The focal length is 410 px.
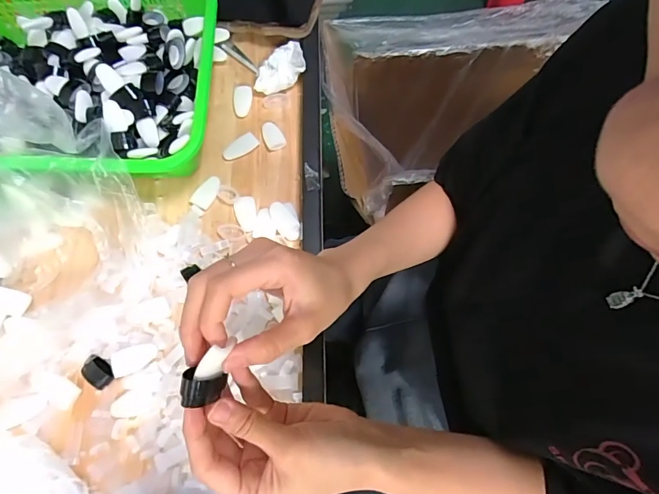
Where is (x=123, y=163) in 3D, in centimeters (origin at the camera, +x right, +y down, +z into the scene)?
(-21.4, -8.7, 43.1)

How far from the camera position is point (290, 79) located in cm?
54.2

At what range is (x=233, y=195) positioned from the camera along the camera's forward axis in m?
0.498

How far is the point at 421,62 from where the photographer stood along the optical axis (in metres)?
0.671

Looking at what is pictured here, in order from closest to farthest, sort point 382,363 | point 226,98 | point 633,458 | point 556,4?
point 633,458
point 382,363
point 226,98
point 556,4

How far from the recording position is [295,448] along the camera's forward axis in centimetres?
25.6

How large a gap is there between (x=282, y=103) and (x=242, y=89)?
0.057 m

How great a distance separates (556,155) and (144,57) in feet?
1.554

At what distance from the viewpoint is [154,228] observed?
485mm

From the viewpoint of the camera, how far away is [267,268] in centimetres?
25.1

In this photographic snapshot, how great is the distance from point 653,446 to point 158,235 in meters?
0.467

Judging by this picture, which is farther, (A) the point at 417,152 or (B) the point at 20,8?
(A) the point at 417,152

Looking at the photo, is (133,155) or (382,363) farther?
(382,363)

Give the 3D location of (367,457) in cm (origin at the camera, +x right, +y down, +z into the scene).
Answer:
(2.5, 13.9, 27.3)

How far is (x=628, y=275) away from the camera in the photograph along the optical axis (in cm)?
23.4

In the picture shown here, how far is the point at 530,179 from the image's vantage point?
303 mm

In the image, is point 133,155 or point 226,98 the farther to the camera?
point 226,98

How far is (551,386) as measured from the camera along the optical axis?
28.6cm

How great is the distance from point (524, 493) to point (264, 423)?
0.225 metres

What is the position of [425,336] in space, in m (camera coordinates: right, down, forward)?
(0.106, 0.099, 0.456)

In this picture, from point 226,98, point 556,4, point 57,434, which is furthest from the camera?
point 556,4

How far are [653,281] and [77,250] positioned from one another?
52.8 cm

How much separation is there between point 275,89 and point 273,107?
2.4 centimetres
